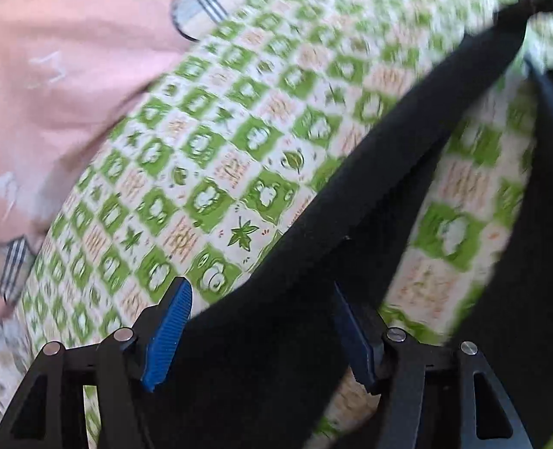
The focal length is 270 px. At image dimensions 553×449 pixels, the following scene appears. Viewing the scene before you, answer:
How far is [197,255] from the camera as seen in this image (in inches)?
8.74

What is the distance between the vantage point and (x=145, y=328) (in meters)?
0.079

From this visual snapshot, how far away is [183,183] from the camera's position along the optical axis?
0.254 metres

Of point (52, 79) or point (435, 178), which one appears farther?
point (52, 79)

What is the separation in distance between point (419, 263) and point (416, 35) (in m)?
0.253

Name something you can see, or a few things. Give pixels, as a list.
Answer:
- black cloth pants [386, 199]

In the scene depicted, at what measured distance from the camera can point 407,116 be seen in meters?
0.144

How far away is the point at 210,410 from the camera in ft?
0.503

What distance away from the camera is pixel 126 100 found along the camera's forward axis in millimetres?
296

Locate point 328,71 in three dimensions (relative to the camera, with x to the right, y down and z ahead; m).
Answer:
(0.059, -0.164, 0.250)

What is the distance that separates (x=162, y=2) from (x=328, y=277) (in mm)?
418

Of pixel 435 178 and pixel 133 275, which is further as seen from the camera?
pixel 133 275

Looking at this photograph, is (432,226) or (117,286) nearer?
(432,226)

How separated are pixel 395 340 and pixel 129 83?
1.300ft

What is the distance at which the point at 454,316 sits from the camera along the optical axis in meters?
0.131

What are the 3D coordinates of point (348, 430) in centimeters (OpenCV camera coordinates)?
(4.8, 13.1, 12.7)

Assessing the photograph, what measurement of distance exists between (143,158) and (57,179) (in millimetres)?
151

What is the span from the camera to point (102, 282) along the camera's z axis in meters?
0.237
